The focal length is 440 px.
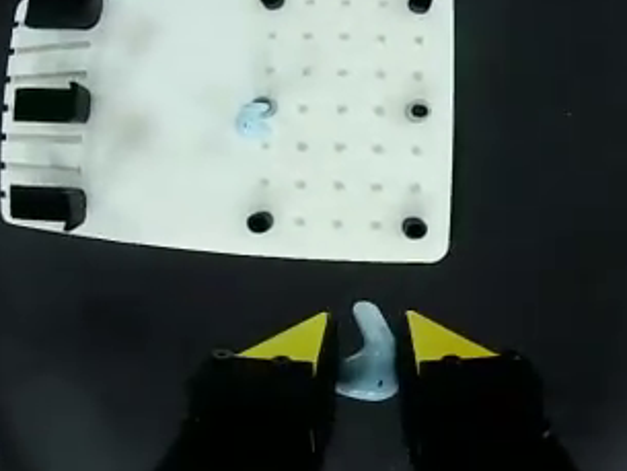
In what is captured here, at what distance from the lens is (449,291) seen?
0.783ft

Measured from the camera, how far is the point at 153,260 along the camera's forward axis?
0.254m

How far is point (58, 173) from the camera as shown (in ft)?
0.805

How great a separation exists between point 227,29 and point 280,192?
9.5 centimetres

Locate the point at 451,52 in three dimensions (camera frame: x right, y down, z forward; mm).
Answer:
(72, -97, 208)

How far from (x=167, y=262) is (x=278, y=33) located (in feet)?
0.480

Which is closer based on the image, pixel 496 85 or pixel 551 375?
pixel 496 85

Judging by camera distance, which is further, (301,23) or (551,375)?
(551,375)

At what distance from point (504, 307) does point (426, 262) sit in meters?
0.059

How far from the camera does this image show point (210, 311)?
0.256 meters

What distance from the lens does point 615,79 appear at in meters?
0.205

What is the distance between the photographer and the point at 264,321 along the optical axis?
0.831ft

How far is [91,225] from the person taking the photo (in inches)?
9.80

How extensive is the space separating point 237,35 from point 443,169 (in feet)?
0.440

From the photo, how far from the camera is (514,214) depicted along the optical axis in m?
0.227

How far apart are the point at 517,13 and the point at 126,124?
0.781 feet

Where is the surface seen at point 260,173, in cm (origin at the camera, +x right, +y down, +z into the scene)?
(-2.9, -3.2, 23.1)

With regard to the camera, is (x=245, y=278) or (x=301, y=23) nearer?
(x=301, y=23)

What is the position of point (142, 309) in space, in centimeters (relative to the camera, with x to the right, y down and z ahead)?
(-10.9, 5.0, 26.1)

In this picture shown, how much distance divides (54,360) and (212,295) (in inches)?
6.14

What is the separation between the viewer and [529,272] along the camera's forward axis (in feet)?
0.762
